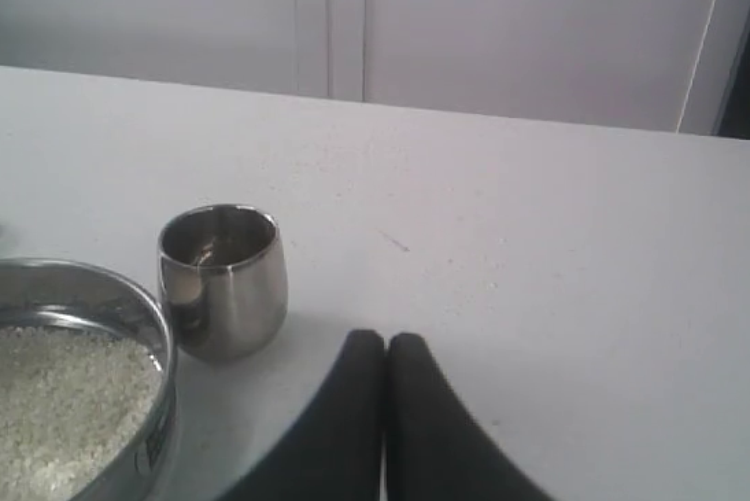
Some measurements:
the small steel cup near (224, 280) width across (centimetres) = 7.8
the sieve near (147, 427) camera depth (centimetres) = 31.1
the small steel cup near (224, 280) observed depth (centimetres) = 38.3
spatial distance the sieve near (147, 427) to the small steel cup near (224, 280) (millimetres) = 94
